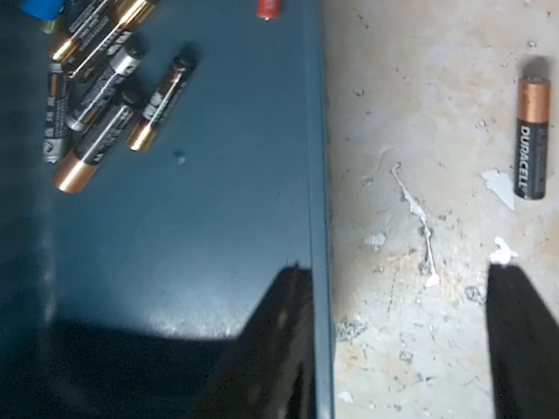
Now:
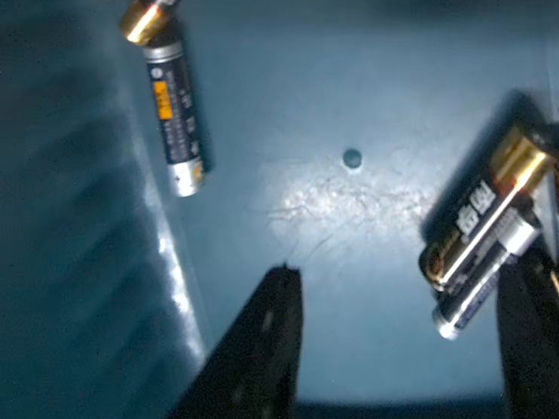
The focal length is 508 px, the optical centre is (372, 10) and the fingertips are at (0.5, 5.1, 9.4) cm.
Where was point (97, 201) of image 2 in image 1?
[13, 162]
